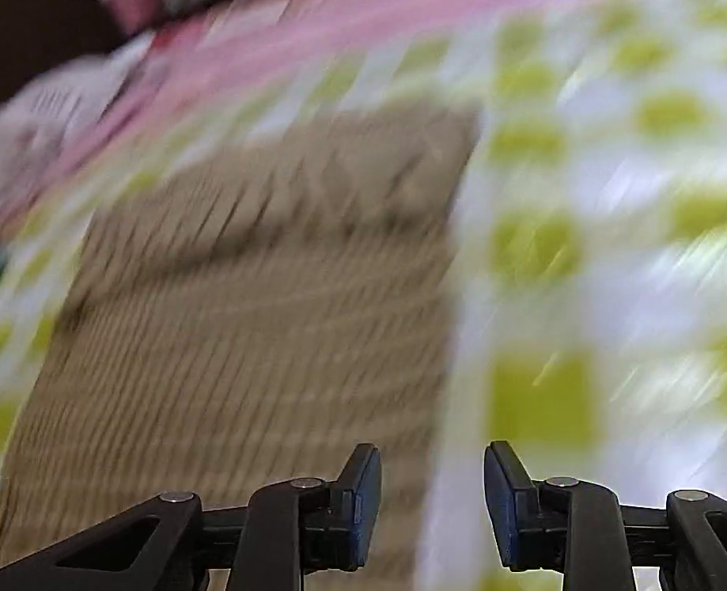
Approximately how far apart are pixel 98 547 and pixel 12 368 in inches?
19.66

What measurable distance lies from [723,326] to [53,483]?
401mm

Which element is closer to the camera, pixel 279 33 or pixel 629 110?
pixel 629 110

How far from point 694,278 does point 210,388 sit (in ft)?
0.899

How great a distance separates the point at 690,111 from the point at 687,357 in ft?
0.719

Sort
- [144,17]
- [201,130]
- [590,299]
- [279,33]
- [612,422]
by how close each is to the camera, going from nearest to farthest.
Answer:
[612,422], [590,299], [201,130], [279,33], [144,17]

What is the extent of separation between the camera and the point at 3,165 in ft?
2.704

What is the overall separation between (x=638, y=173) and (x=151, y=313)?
35.0cm

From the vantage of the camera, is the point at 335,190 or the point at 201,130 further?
the point at 201,130

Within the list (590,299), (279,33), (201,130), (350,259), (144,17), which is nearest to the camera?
(590,299)

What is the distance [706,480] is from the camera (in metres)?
0.193

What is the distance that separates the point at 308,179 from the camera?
445 millimetres

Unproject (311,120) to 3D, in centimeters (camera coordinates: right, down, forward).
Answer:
(-5.2, -16.7, 54.8)

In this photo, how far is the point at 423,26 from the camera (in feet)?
2.343

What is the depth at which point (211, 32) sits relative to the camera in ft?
4.280

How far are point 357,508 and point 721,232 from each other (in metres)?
0.274

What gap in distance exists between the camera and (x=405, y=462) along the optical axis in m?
0.256

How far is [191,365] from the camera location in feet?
1.175

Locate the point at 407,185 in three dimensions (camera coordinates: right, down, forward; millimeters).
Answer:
(29, -74, 394)

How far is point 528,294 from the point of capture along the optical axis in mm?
303

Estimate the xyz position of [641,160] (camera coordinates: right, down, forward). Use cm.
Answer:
(17.7, -8.9, 34.3)

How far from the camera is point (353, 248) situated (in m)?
0.370

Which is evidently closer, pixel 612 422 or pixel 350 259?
pixel 612 422
